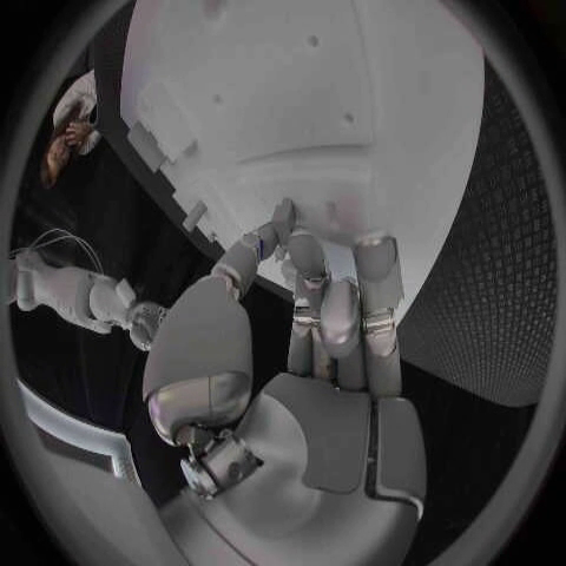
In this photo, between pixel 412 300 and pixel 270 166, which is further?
pixel 412 300

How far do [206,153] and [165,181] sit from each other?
7.81 inches

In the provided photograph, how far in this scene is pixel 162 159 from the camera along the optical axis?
141 millimetres

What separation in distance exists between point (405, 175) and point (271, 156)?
0.09 metres

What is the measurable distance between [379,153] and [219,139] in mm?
114

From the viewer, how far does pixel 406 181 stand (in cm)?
6.5

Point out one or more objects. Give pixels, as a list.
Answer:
- board [353, 106]

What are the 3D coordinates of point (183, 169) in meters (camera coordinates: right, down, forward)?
(-0.135, -0.123, 0.170)

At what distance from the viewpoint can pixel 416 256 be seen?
0.10m

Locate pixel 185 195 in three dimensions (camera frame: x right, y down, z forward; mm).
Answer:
(-148, -107, 202)

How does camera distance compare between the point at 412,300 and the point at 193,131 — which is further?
the point at 412,300

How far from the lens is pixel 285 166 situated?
101mm

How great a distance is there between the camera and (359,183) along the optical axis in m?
0.08

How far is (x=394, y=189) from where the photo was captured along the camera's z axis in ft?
0.24

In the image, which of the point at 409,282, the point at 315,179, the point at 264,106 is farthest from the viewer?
the point at 409,282

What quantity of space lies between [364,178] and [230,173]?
12.0 centimetres

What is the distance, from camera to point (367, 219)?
0.301 feet

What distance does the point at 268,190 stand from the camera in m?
0.12
